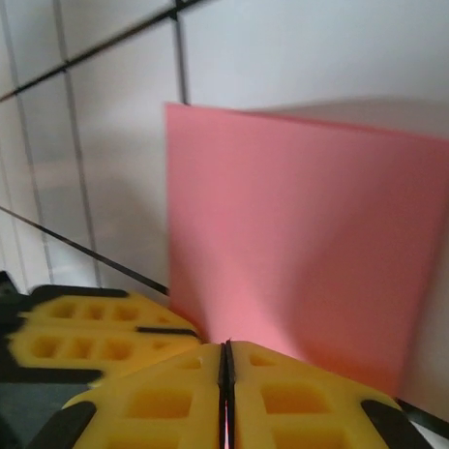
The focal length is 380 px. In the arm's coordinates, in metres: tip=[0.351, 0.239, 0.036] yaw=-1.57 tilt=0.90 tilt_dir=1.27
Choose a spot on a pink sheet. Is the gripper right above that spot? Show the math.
Pink sheet: at (306, 222)
Spot straight below the gripper: (289, 330)
Error right in the picture ~ 0.005 m
Error up in the picture ~ 0.033 m
Picture right, in the arm's axes = (cos(yaw), sin(yaw)) = (cos(-1.57), sin(-1.57)) = (0.001, -1.000)
Picture up, in the arm's axes = (-sin(yaw), cos(yaw)) = (1.000, 0.001)
Move = error right * picture right + error up * picture up = 0.005 * (0.001, -1.000) + 0.033 * (1.000, 0.001) = (0.033, -0.005) m
Goal = tip + move = (0.351, 0.239) + (0.033, -0.005) = (0.384, 0.234) m
Length of the move = sqrt(0.033**2 + (-0.005)**2) = 0.033 m
Lined up (within 0.02 m)? 0.033 >= 0.02, so no
